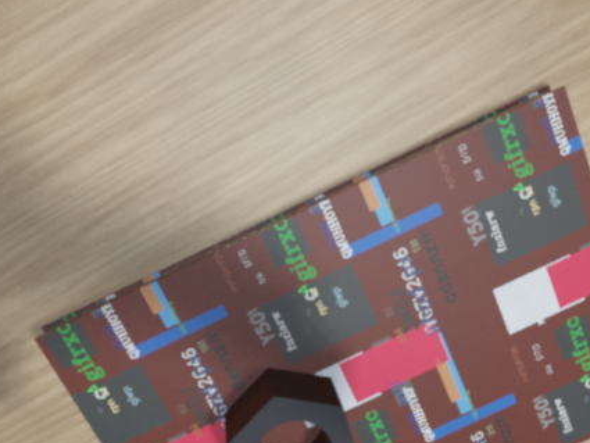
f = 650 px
### distance the spot at (22,179) and the book @ (410,327)
[inches] Reply in plain English.
They're about 5.3 inches apart.

### i need the depth for the book @ (410,327)
[inches] Reply in plain English.
Close to 8.6 inches.

### Say the depth of the spot at (347,104). [inches] Reply in plain English.
8.2 inches or so.

### What's the range from the camera to the spot at (117,313) (inches)? Reply in plain English.
It's 8.0 inches away.

